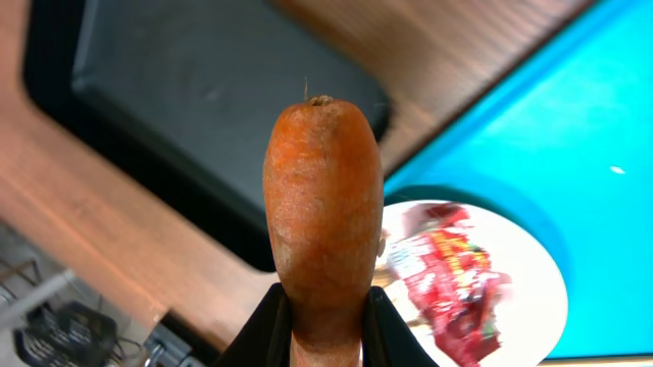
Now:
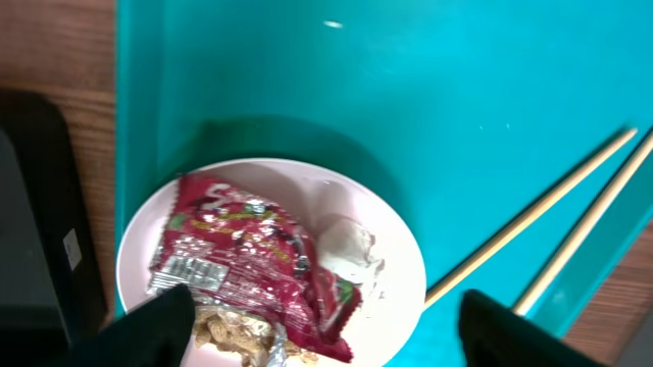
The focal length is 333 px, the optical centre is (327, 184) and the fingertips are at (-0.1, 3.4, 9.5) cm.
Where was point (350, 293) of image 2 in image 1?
[491, 335]
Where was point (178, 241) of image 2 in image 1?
[416, 237]
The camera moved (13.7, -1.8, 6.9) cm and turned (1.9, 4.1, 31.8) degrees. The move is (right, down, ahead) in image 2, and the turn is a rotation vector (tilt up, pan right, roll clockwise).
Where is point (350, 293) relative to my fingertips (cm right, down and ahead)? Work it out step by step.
In image 1: (491, 335)
Lens distortion: small
With the camera's turn undone = (491, 335) rotated by (-1.9, -4.1, -31.8) degrees = (520, 241)
Shift in x = 520 - 350 = 170 px
Pixels from centre = 520 - 327 = 193 px
Depth = (focal length * move right - pixels from centre * move ahead) / shift = (333 * 13.7 - 193 * 6.9) / 170 = (4562.1 - 1331.7) / 170 = 3230.4 / 170 = 19.0 cm
Right of the camera = (x - centre x) * depth / focal length = (350 - 327) * 19.0 / 333 = 1.3 cm
Down from the camera = (y - centre y) * depth / focal length = (293 - 184) * 19.0 / 333 = 6.2 cm
From the fingertips = (right, down, depth) - fingertips = (1.3, 6.2, 19.0) - (-0.1, 3.4, 9.5) = (1.4, 2.8, 9.5) cm
Would the fingertips close on that exact spot? no
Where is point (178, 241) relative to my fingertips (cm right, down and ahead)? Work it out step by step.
In image 1: (416, 237)
Lens distortion: small
With the camera's turn undone = (416, 237) rotated by (-1.9, -4.1, -31.8) degrees = (409, 199)
Shift in x = 409 - 178 = 231 px
Pixels from centre = 409 - 327 = 82 px
Depth = (focal length * move right - pixels from centre * move ahead) / shift = (333 * 13.7 - 82 * 6.9) / 231 = (4562.1 - 565.8) / 231 = 3996.3 / 231 = 17.3 cm
Right of the camera = (x - centre x) * depth / focal length = (178 - 327) * 17.3 / 333 = -7.7 cm
Down from the camera = (y - centre y) * depth / focal length = (241 - 184) * 17.3 / 333 = 3.0 cm
From the fingertips = (right, down, depth) - fingertips = (-7.7, 3.0, 17.3) - (-0.1, 3.4, 9.5) = (-7.6, -0.4, 7.8) cm
Would the fingertips close on that exact spot? no
